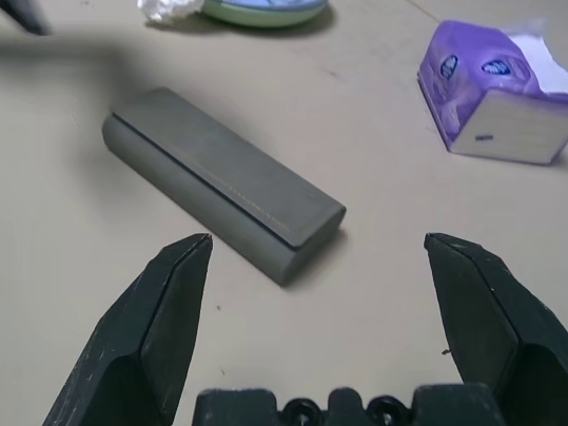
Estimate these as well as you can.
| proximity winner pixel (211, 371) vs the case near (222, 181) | Pixel (211, 371). |
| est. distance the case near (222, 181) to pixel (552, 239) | 23.3 centimeters. |
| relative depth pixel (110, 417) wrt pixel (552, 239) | -21.9 centimeters. |
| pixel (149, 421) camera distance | 8.4 centimeters. |
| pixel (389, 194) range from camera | 29.1 centimeters. |
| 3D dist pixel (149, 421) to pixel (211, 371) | 10.3 centimeters. |
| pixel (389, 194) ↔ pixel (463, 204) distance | 5.7 centimeters. |
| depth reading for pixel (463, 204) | 30.0 centimeters. |
